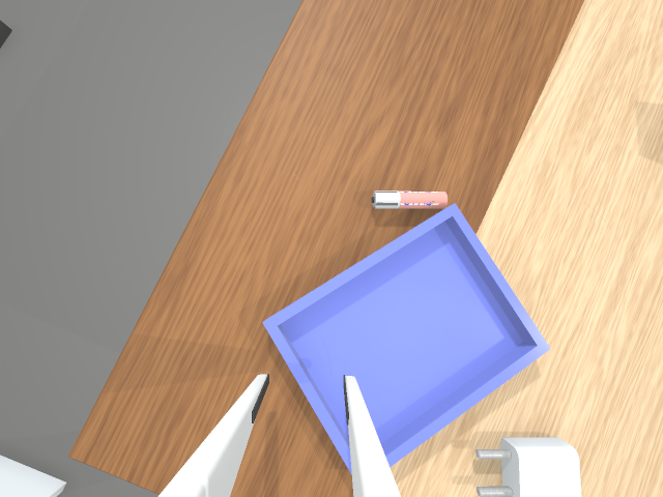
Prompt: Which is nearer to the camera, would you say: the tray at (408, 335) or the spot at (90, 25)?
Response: The tray at (408, 335)

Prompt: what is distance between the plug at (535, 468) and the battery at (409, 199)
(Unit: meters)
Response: 0.159 m

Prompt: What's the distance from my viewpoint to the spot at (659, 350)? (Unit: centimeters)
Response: 17.4 cm

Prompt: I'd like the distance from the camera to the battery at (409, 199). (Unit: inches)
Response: 6.5 in

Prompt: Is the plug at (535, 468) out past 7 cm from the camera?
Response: Yes

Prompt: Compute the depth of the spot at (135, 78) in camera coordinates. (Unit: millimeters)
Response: 1129 mm

